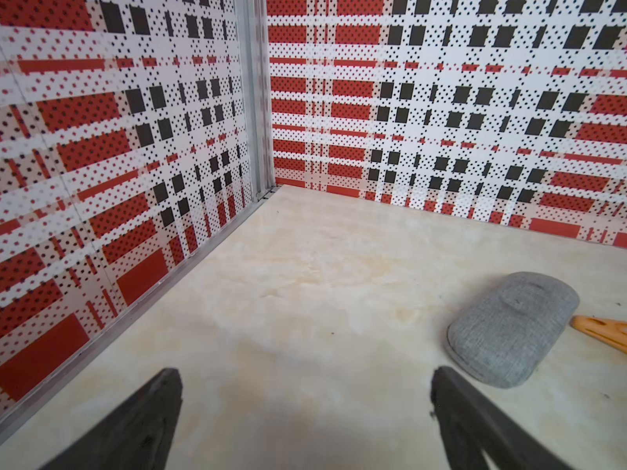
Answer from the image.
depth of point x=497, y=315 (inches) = 9.2
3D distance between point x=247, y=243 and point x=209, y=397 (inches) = 8.1
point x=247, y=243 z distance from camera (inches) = 15.0
